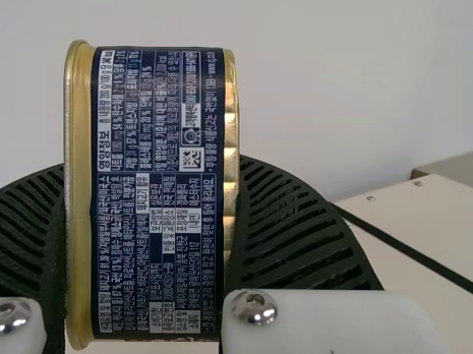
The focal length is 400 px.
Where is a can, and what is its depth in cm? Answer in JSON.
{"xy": [152, 112], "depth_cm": 10.4}
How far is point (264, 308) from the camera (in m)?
0.066
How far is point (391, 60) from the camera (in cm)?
73.1
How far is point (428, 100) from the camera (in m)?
0.822
